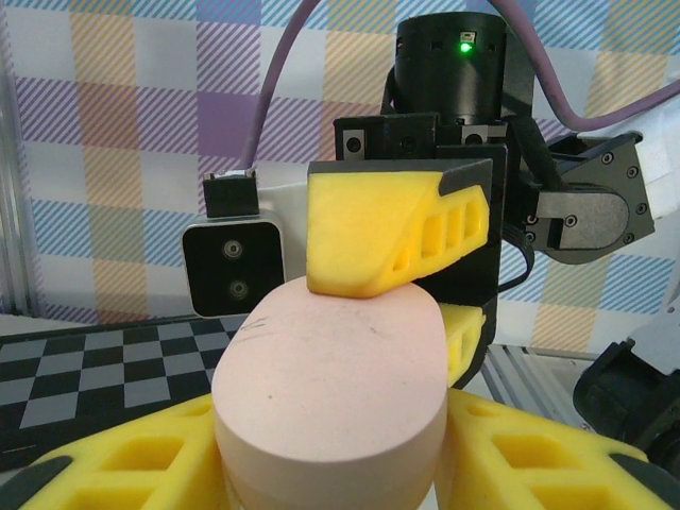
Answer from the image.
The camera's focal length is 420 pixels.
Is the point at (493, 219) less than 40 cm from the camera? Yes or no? yes
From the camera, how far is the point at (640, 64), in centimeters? 54.6 cm
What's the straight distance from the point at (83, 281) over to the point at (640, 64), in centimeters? 87.4 cm
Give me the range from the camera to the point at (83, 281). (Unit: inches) 26.6 in
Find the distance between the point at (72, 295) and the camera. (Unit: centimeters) 68.3 cm
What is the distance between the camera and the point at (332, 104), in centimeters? 57.5 cm
